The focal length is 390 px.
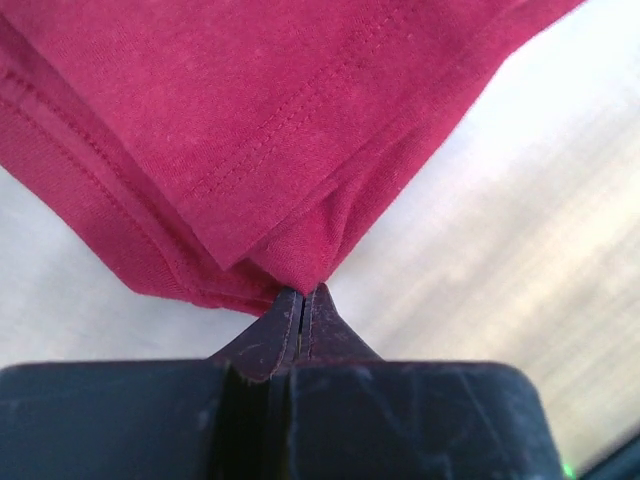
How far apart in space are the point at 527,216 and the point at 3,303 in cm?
20.6

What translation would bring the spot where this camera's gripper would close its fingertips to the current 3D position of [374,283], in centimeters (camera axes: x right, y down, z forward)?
(2.7, 0.0, 1.4)

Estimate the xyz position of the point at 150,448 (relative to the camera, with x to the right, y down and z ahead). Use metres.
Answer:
(-0.013, 0.016, 0.030)

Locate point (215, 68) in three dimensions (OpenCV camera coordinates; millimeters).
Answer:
(-32, -53, 116)

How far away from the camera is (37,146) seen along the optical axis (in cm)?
12.0

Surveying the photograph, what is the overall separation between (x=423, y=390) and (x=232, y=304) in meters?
0.122

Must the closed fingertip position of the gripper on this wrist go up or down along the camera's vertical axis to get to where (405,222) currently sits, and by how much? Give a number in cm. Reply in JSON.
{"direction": "up", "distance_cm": 2.5}

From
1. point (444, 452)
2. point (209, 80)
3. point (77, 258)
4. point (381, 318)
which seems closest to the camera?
point (444, 452)

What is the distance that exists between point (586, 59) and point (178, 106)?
0.469ft

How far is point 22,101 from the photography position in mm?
115

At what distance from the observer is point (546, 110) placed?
0.145 metres

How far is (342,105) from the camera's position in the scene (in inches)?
4.85

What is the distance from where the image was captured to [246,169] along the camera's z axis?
12.4 centimetres

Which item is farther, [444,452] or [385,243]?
[385,243]

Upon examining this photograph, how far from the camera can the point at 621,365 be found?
20.9 centimetres

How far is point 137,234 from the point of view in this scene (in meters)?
0.132

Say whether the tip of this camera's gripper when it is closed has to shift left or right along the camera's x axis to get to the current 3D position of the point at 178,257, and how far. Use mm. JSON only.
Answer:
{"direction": "left", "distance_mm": 44}

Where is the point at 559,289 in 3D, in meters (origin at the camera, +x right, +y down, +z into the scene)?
(0.110, 0.020, 0.180)

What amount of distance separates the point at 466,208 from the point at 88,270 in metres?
0.146

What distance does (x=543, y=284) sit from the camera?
17.8 cm

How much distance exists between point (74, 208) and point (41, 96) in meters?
0.035

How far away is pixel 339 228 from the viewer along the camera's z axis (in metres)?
0.136

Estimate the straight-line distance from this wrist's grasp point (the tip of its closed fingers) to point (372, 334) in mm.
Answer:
44

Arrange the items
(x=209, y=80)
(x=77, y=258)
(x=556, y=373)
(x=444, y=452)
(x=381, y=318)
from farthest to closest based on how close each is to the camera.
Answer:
(x=556, y=373), (x=381, y=318), (x=77, y=258), (x=209, y=80), (x=444, y=452)

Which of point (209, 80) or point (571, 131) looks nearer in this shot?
point (209, 80)

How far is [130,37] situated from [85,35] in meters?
0.012

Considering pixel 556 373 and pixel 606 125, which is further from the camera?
pixel 556 373
